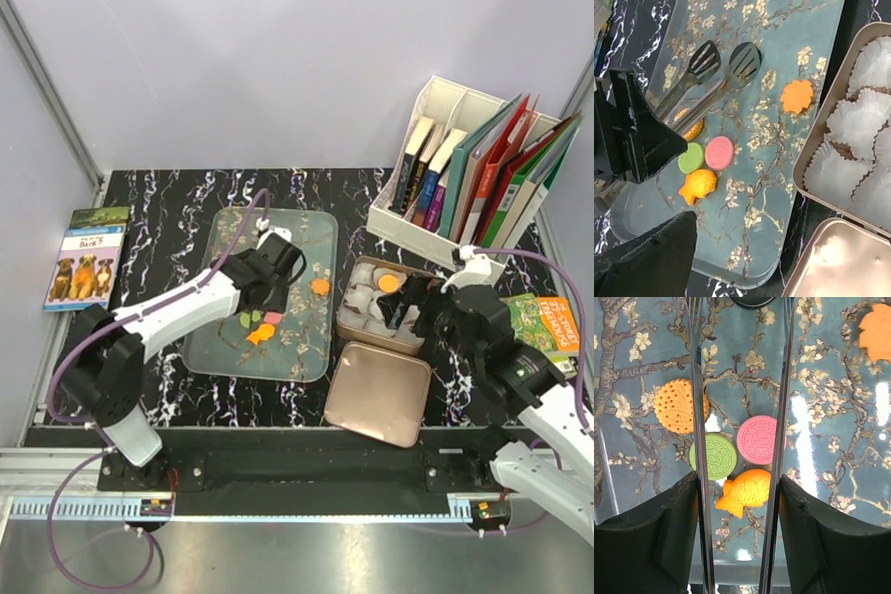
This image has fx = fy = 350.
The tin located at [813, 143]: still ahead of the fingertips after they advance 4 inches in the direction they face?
yes
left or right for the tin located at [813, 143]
right
